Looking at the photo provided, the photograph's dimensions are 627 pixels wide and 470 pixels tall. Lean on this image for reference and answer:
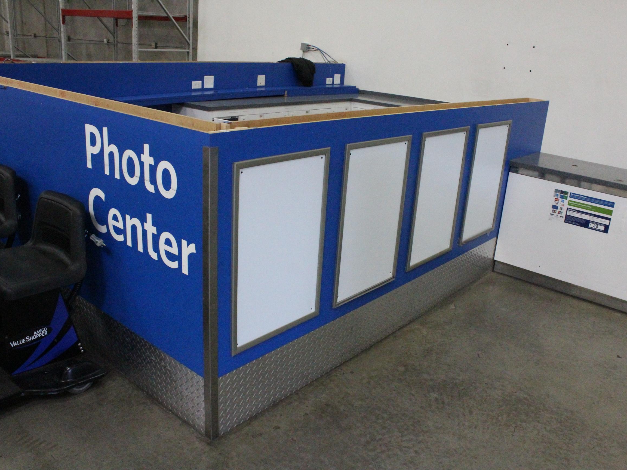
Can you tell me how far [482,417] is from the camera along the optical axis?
2.15 m

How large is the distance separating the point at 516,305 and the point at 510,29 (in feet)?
7.89

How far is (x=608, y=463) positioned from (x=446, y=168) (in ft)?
4.85

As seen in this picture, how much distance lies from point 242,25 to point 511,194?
415 cm

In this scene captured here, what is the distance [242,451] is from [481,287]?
6.61 feet

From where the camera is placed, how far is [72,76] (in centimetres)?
351

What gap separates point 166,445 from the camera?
190 cm

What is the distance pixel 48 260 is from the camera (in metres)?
2.07

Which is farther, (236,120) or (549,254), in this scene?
(236,120)

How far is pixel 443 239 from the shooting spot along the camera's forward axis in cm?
296

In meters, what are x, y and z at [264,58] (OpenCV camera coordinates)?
(-0.55, -1.99, 6.24)

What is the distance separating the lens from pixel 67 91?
2.18 metres

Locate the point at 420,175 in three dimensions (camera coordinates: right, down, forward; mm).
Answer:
(510, -285, 2603)

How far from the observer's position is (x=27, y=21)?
903cm

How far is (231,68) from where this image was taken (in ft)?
15.3

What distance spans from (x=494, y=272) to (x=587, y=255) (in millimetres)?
624

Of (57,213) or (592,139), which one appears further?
(592,139)

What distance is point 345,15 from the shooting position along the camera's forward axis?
18.0 ft

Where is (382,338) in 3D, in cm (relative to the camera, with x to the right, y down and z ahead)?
(34, 51, 271)

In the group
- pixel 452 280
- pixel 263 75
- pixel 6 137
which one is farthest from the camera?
pixel 263 75

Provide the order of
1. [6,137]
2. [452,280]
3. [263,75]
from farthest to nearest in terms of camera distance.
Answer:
[263,75] → [452,280] → [6,137]

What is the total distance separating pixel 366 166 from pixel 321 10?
13.0 ft

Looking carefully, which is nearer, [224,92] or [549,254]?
[549,254]
